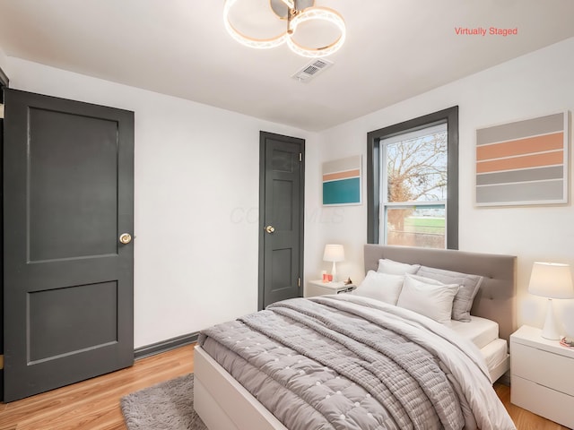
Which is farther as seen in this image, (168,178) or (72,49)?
(168,178)

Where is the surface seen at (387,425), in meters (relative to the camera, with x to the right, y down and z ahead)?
(0.39, 0.83, 1.12)

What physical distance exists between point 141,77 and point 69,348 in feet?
7.65

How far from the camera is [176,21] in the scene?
1826 millimetres

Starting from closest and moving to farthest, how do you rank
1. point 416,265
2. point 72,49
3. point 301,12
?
point 301,12 → point 72,49 → point 416,265

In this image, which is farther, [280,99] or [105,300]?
[280,99]

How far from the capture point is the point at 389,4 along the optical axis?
167 centimetres

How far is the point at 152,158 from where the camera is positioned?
110 inches

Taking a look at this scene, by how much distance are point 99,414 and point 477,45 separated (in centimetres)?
369

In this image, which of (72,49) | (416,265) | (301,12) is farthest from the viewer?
(416,265)

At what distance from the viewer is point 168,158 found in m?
2.89

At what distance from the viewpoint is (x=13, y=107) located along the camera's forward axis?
81.7 inches

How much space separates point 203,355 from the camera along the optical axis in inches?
73.7

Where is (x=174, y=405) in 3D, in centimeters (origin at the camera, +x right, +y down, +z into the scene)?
(-79, 133, 200)

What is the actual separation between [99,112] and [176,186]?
0.90m

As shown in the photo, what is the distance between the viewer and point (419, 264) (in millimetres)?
2758

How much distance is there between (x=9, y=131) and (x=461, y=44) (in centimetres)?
331

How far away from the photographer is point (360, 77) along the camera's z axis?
2.53m

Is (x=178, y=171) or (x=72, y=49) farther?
(x=178, y=171)

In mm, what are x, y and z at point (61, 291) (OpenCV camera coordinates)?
(-1777, 604, 2260)

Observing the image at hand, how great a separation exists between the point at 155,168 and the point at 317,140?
2.26 meters

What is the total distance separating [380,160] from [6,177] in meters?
3.43

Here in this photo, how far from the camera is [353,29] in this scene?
6.16ft
